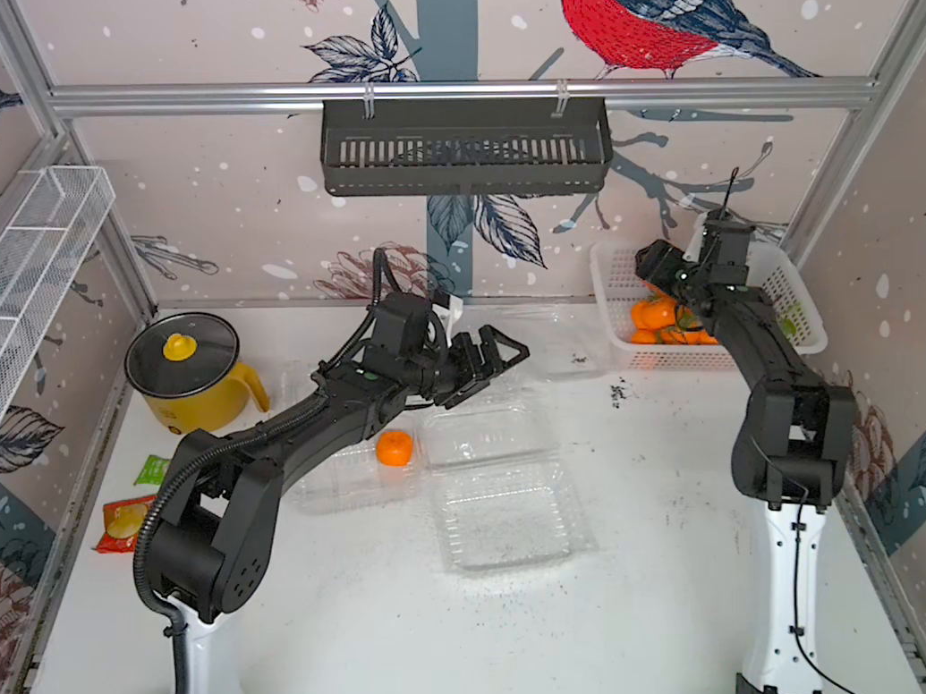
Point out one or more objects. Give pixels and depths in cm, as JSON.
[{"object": "white wire mesh shelf", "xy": [66, 203], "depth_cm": 94.4}, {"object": "yellow pot with black lid", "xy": [187, 368], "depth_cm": 108.3}, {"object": "black hanging wire basket", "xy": [547, 144], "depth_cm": 95.6}]
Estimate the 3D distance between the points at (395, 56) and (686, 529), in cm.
80.3
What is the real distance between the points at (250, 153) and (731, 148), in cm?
77.2
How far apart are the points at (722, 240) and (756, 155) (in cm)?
28.6
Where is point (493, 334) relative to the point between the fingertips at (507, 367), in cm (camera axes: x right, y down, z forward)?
-2.8, -4.3, -8.1
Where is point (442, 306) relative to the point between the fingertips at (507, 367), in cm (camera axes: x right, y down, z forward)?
-9.0, -8.1, -2.6
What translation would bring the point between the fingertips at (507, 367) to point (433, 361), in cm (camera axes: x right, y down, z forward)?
-10.4, -0.8, -11.4
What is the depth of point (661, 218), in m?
1.156
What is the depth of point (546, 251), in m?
1.208
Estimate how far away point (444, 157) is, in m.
1.074
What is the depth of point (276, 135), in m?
1.022
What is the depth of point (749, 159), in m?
1.063
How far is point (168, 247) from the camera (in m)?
1.187
